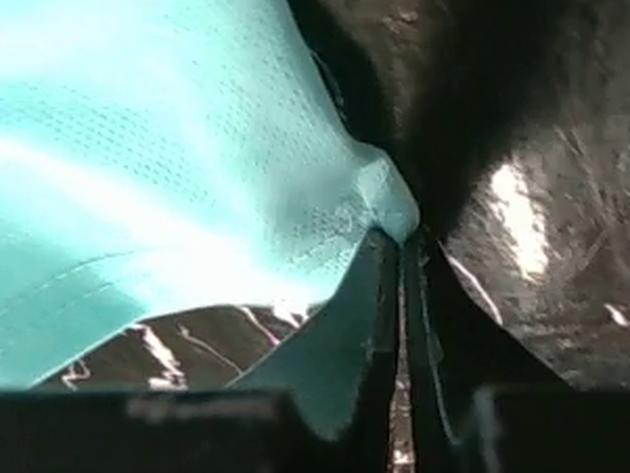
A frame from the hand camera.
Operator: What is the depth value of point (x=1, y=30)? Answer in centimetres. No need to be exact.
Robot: about 12 centimetres
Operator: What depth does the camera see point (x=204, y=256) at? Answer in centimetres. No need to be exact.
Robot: about 16 centimetres
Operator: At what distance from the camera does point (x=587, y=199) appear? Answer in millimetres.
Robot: about 127 millimetres
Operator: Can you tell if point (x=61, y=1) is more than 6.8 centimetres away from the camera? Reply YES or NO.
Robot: YES
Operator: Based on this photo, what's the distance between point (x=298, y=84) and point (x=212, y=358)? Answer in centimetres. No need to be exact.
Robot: about 11 centimetres
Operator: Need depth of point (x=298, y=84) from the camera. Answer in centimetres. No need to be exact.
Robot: about 12 centimetres
